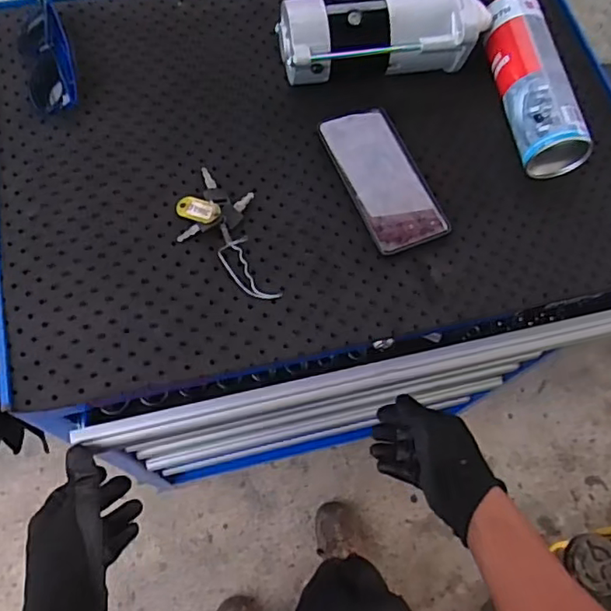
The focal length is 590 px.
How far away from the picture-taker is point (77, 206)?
0.572 meters

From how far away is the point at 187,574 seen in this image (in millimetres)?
1327

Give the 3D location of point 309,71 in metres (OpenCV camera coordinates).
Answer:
(0.004, -0.241, 0.602)

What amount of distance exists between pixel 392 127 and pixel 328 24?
0.399ft

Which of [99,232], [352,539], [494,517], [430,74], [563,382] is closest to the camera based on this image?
[494,517]

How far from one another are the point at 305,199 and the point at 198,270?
0.133 meters

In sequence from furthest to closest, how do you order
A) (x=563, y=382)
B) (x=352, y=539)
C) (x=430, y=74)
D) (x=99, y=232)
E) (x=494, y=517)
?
(x=563, y=382)
(x=352, y=539)
(x=430, y=74)
(x=99, y=232)
(x=494, y=517)

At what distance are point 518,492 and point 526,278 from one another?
1.080 m

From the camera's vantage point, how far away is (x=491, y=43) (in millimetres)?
650

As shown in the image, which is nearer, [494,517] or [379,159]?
[494,517]

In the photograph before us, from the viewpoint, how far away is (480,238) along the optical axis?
0.594 metres

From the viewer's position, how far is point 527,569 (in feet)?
1.544

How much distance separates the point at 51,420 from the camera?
0.537m

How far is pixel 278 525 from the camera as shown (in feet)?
4.558

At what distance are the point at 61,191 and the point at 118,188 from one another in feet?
0.178

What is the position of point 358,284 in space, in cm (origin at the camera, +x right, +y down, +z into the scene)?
(5.2, -2.1, 56.8)

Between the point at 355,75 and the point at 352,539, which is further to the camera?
the point at 352,539

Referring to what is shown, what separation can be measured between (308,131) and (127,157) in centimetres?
19.5

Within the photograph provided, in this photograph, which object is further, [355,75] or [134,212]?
[355,75]

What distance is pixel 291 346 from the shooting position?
53.6cm

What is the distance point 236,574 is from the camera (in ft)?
4.374

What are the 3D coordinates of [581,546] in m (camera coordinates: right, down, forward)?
(0.572, 0.498, 1.211)

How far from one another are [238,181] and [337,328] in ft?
0.608
